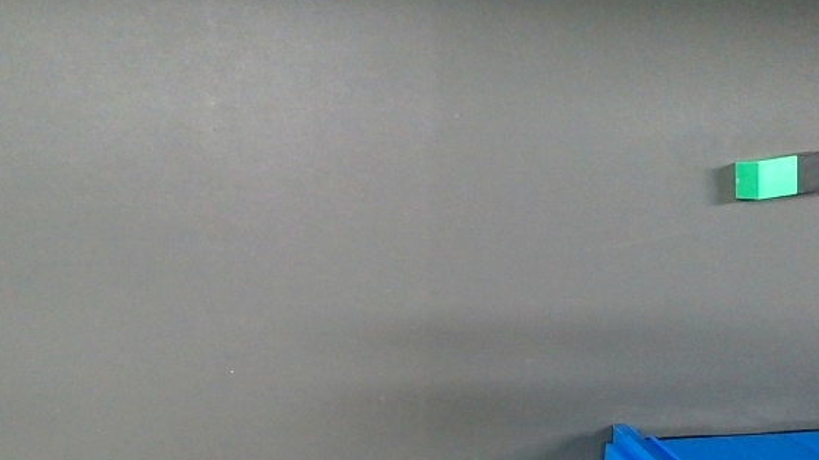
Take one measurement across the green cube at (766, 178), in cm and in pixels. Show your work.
Physical size ≈ 3.7 cm
Edges: (764, 159), (769, 198)
Size in the image = √((769 - 764)² + (198 - 159)²) = 39 px
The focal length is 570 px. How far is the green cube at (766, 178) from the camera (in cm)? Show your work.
Depth = focal length × physical size / size in the image = 570 × 3.7 / 39 = 54.1 cm
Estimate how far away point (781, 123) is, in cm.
53.9
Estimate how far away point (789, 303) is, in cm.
57.2
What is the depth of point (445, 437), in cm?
59.9
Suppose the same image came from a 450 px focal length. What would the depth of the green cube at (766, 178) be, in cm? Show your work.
Depth = focal length × physical size / size in the image = 450 × 3.7 / 39 = 42.7 cm
